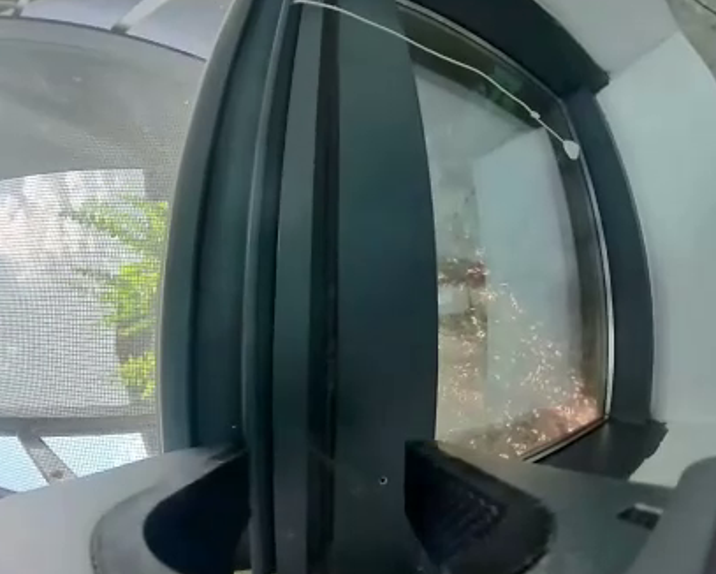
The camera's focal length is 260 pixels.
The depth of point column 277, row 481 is 3.1 in.
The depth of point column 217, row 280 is 3.3 in.
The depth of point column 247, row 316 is 3.4 in.
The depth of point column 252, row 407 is 3.1 in.
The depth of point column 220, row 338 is 3.2 in.
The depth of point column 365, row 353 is 3.9 in.
